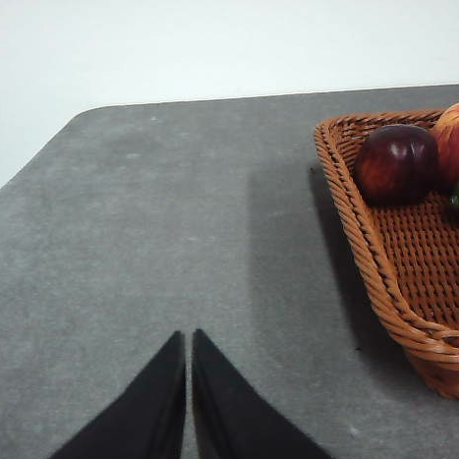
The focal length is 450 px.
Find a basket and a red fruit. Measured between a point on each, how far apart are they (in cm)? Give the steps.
Basket: at (414, 253), depth ≈ 31.8 cm
Red fruit: at (396, 157), depth ≈ 33.9 cm
Offset across the image ≈ 7.1 cm
Depth offset = 33.9 − 31.8 = 2.1 cm
Total distance = √(offset across the image² + depth offset²) = √(7.1² + 2.1²) = 7.4 cm
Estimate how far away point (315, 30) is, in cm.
65.4
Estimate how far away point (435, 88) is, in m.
0.653
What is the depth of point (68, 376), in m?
0.266
